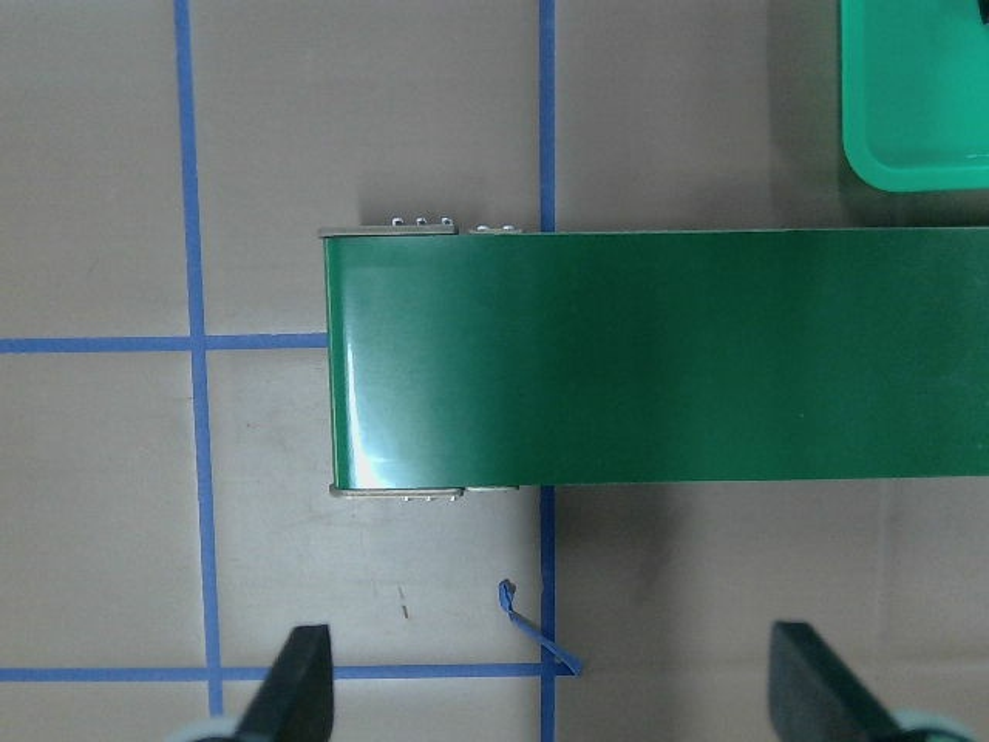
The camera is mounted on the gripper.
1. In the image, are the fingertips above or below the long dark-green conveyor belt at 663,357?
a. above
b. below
b
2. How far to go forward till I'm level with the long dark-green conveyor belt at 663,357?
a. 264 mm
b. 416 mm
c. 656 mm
a
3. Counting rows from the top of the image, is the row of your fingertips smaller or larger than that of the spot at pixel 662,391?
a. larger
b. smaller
a
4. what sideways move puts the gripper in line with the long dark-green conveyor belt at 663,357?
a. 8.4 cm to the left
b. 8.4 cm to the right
b
